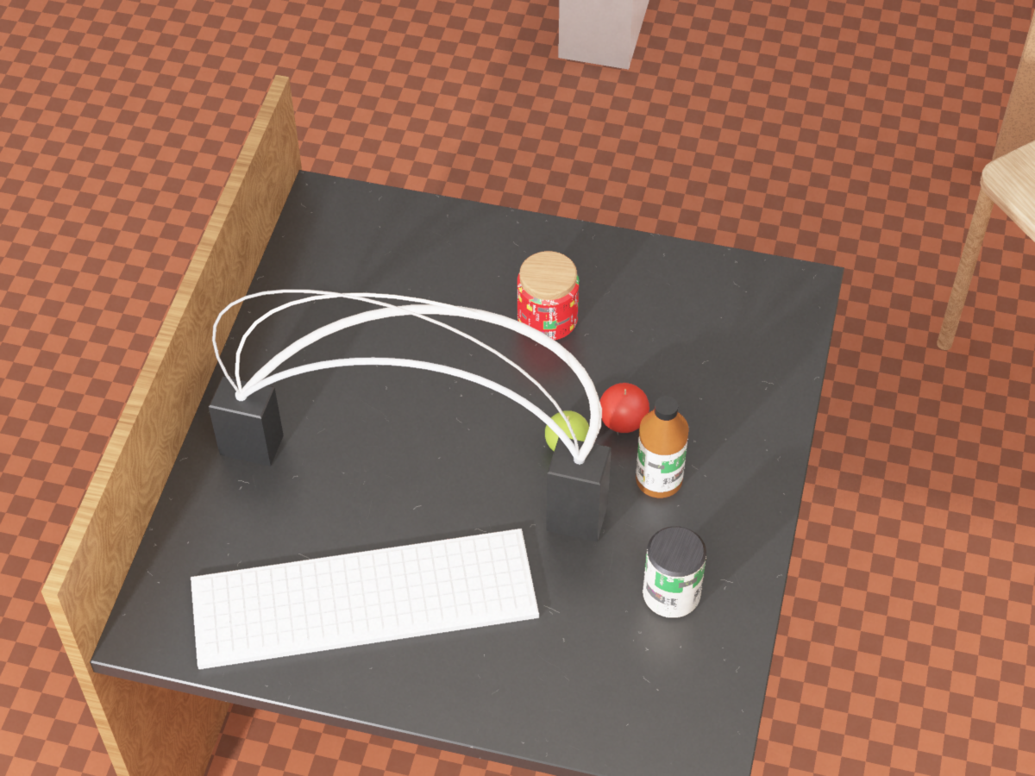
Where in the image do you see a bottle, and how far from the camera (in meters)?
(661, 449), 2.426 meters

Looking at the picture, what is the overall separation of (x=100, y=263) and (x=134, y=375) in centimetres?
28.9

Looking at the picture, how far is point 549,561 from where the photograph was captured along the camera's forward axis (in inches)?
96.82

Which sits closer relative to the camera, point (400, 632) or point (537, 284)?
point (400, 632)

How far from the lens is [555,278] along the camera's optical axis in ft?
8.557

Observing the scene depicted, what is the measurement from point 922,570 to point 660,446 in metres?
0.972

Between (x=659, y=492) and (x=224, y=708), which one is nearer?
(x=659, y=492)

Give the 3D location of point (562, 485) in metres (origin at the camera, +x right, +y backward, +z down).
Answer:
(0.057, -2.387, 0.123)

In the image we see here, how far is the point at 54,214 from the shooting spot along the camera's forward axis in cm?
371.0

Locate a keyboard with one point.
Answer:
(361,598)

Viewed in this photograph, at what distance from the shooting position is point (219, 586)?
242.0cm

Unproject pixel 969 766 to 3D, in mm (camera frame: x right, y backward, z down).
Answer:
(720, -3000, 605)

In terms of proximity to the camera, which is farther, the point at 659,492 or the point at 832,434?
the point at 832,434

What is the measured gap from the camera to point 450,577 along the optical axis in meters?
2.430

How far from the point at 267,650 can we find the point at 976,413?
1577mm

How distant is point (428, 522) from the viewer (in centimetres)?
249.6

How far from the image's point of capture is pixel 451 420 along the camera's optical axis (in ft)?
8.513

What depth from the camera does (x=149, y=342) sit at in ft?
11.542

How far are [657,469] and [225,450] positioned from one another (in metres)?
0.585
